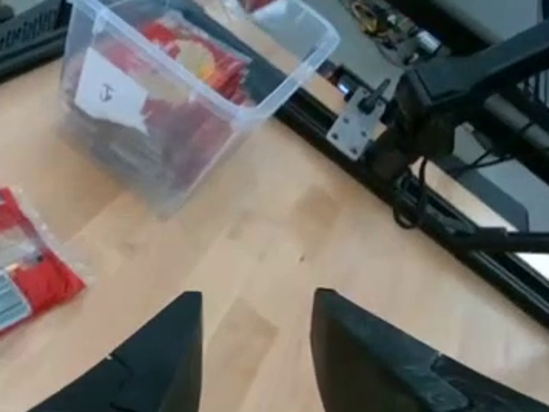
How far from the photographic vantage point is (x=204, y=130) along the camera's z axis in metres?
0.380

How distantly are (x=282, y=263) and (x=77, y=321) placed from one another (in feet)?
0.708

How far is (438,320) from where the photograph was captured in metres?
0.573

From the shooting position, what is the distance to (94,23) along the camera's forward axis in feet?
1.156

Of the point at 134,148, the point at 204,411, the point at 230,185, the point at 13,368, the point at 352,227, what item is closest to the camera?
the point at 13,368

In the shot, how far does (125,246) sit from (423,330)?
12.98 inches

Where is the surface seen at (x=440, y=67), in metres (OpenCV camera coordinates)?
(0.189, -0.161, 0.614)

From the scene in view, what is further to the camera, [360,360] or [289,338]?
[289,338]

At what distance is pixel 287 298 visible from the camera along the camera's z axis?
1.552 feet

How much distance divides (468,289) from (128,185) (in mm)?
433

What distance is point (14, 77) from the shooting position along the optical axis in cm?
46.0

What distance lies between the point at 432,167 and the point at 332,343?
29.19 inches

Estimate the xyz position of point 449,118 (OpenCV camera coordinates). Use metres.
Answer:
(0.198, -0.100, 0.607)

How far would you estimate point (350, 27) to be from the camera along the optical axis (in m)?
3.385

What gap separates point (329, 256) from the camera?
54.3 centimetres

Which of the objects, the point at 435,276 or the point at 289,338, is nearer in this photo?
the point at 289,338

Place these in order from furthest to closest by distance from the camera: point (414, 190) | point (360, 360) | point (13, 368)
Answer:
point (414, 190) → point (13, 368) → point (360, 360)

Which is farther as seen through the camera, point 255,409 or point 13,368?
point 255,409

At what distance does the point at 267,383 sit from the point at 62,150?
0.895ft

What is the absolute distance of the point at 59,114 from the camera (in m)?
0.450

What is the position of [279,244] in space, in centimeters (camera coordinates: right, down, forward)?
(0.4, 4.0, 51.4)

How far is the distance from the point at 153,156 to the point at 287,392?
0.226 meters

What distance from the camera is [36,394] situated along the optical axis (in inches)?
11.89
